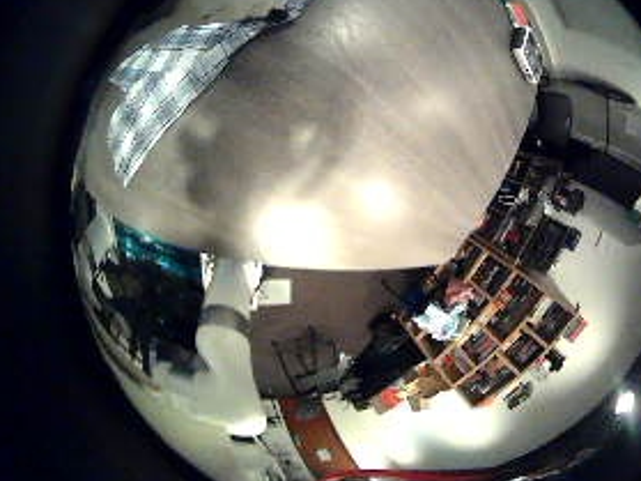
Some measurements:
Out of pixel (419, 79) and pixel (396, 357), closest to the camera is pixel (419, 79).
Of pixel (460, 265) and pixel (228, 247), the shallower in depth is pixel (228, 247).
The straight-line distance between pixel (460, 265) and pixel (269, 288) is 6.7 ft.
Pixel (359, 321) is more remote from the camera than pixel (269, 288) by 1.9 ft.
Seen from the camera, pixel (350, 219) lies at a depth of 0.9 ft.
